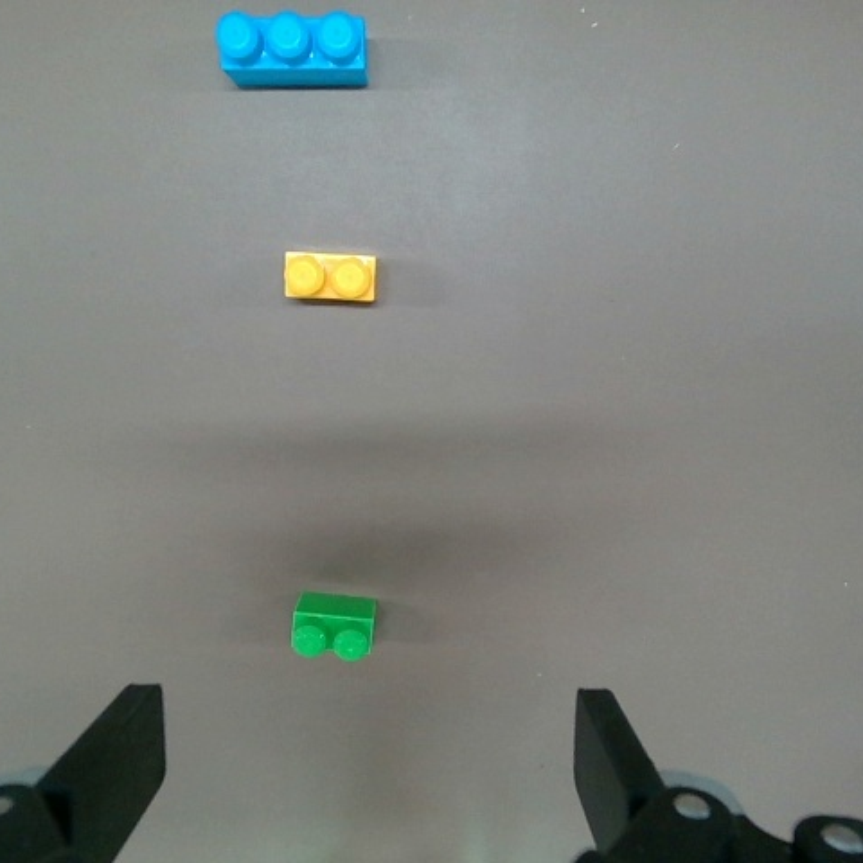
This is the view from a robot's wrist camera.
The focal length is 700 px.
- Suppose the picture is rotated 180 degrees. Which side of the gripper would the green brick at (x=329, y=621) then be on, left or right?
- right
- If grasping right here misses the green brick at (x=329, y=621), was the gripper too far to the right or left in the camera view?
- right
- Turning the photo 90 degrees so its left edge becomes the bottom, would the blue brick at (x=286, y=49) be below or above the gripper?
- below
